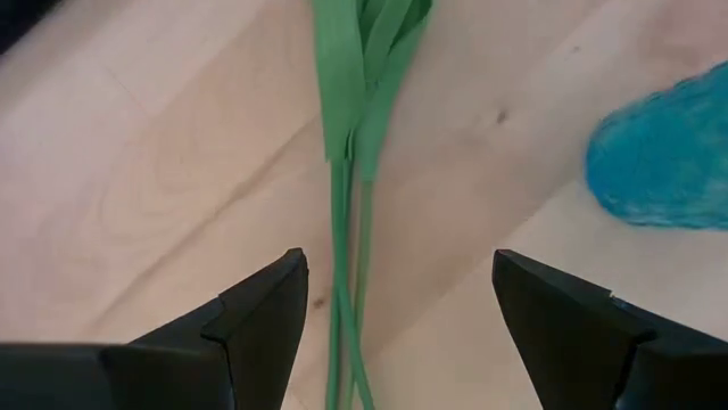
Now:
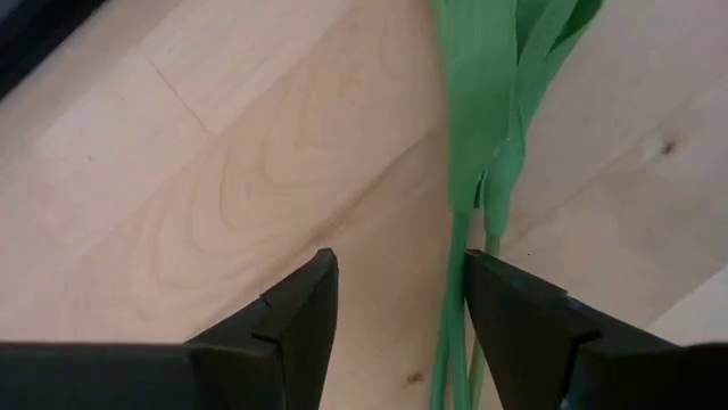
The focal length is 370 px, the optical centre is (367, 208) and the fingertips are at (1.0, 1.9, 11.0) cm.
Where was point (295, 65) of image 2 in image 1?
[215, 59]
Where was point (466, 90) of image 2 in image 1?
[330, 71]
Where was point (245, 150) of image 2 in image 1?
[176, 128]
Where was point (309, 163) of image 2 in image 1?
[228, 137]
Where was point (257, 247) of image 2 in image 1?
[189, 206]
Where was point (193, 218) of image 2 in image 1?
[136, 184]
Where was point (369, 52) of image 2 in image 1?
[273, 49]
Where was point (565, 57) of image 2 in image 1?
[416, 49]
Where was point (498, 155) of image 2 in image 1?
[362, 117]
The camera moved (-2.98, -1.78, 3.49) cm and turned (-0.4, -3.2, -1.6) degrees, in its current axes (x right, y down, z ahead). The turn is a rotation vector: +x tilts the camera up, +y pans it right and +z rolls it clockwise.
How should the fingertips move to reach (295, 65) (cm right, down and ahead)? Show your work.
Match in image 1: (215, 59)
Lens distortion: small
Corrected for the turn = (215, 59) rotated by (0.4, 3.2, 1.6) degrees = (242, 55)
Parallax in x = 242 - 295 = -53 px
Pixels from centre = 242 - 367 = -125 px
Depth = (focal length · move right - pixels from centre · move ahead) / parallax = (370 · (-2.98) - (-125) · 3.49) / (-53) = (-1102.6 - (-436.25)) / (-53) = -666.35 / (-53) = 12.6 cm
Right of the camera = (x - centre x) · depth / focal length = (295 - 367) · 12.6 / 370 = -2.5 cm
Down from the camera = (y - centre y) · depth / focal length = (65 - 208) · 12.6 / 370 = -4.9 cm
Offset = (right, down, depth) - fingertips = (-2.5, -4.9, 12.6) - (1.0, 1.9, 11.0) = (-3.5, -6.8, 1.6) cm
Would the fingertips close on that exact spot? no
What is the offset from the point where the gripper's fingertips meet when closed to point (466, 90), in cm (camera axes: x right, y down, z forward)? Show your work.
Match in image 1: (330, 71)
Lens distortion: small
Corrected for the turn = (330, 71) rotated by (0.4, 3.2, 1.6) degrees = (355, 68)
Parallax in x = 355 - 466 = -111 px
Pixels from centre = 355 - 367 = -12 px
Depth = (focal length · move right - pixels from centre · move ahead) / parallax = (370 · (-2.98) - (-12) · 3.49) / (-111) = (-1102.6 - (-41.88)) / (-111) = -1060.72 / (-111) = 9.6 cm
Right of the camera = (x - centre x) · depth / focal length = (466 - 367) · 9.6 / 370 = 2.6 cm
Down from the camera = (y - centre y) · depth / focal length = (90 - 208) · 9.6 / 370 = -3.1 cm
Offset = (right, down, depth) - fingertips = (2.6, -3.1, 9.6) - (1.0, 1.9, 11.0) = (1.6, -5.0, -1.4) cm
Would the fingertips close on that exact spot? no
